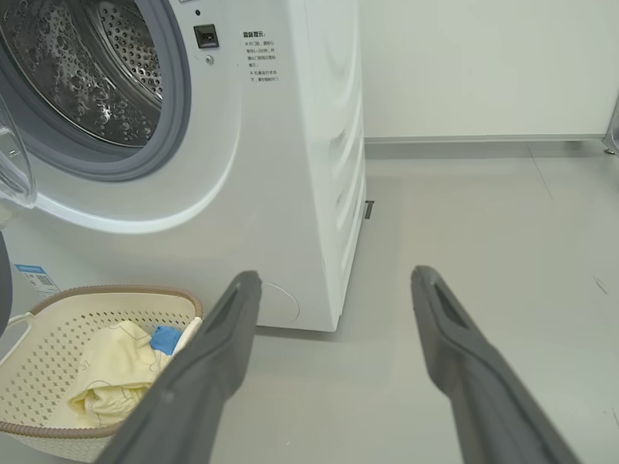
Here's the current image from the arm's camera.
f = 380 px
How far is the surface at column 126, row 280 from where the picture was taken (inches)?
25.3 inches
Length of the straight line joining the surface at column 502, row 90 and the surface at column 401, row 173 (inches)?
12.5 inches
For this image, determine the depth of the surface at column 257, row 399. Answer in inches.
22.3 inches
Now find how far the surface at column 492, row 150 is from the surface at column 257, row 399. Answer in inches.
35.9 inches
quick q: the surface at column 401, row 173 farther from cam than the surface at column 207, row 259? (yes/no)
yes
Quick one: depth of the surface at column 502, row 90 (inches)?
35.8 inches
